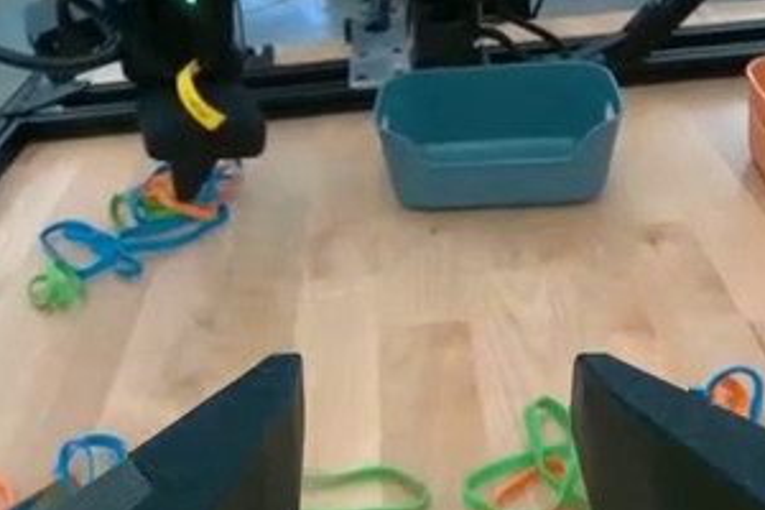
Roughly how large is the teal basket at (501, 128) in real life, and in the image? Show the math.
Physical span: about 14.2 cm
Edge pixels: (381, 139), (616, 131)
Apparent span = sqrt((616 - 381)^2 + (139 - 131)^2) = 235 px
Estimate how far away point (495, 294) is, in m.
0.459
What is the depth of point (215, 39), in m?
0.453
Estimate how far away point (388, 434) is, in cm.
38.1
